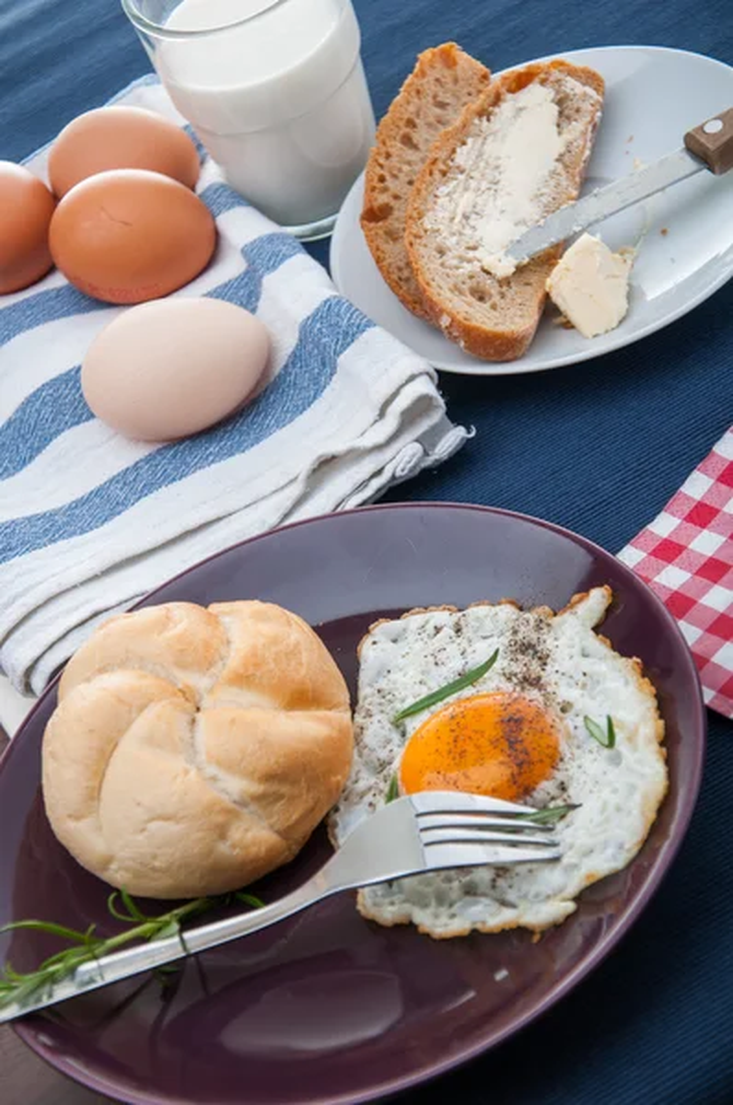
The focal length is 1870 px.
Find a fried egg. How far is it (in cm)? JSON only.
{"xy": [507, 754], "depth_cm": 52.1}
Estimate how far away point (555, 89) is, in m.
0.732
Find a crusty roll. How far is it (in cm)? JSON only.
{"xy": [194, 746], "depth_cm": 51.9}
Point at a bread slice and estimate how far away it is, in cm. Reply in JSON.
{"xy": [498, 201], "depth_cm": 70.9}
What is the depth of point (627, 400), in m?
0.652
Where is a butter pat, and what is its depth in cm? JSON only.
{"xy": [592, 286], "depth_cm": 65.8}
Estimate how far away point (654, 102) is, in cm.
72.9
